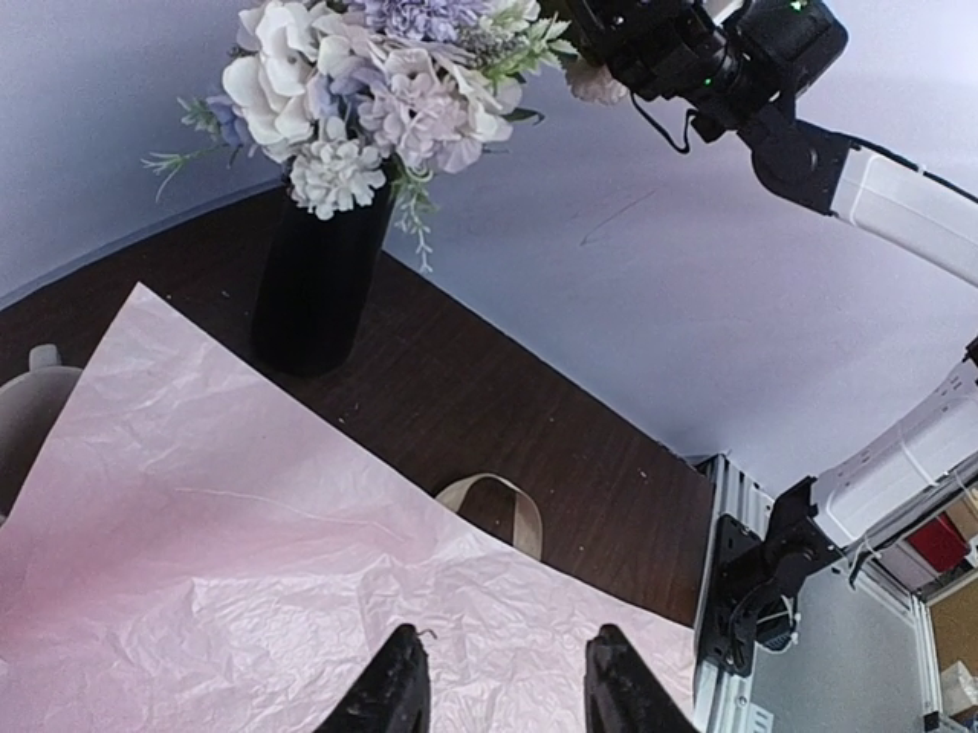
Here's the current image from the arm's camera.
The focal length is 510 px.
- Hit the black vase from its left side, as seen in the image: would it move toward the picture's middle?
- Yes
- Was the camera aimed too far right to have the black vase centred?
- Yes
